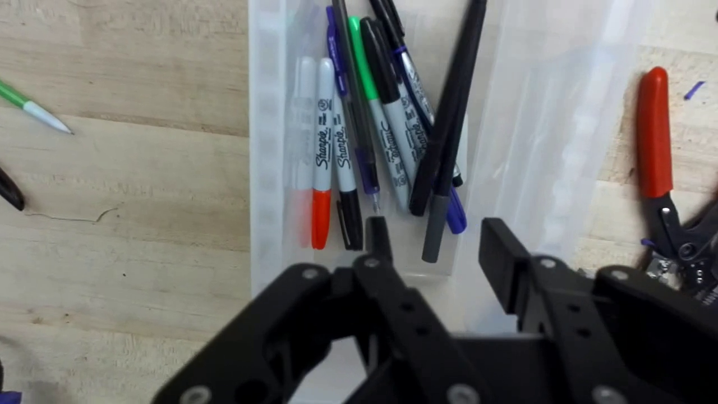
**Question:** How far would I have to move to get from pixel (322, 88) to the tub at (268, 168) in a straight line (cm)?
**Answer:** 9.9 cm

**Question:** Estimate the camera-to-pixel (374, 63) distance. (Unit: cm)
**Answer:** 25.1 cm

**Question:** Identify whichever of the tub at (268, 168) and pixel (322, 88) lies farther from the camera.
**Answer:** pixel (322, 88)

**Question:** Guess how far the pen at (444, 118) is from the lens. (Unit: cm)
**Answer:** 26.1 cm

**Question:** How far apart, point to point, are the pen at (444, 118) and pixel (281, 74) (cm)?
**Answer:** 13.1 cm

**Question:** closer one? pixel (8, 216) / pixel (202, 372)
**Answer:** pixel (202, 372)

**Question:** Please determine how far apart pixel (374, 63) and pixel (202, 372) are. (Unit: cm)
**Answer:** 21.0 cm

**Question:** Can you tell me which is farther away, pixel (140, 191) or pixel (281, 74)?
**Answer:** pixel (140, 191)

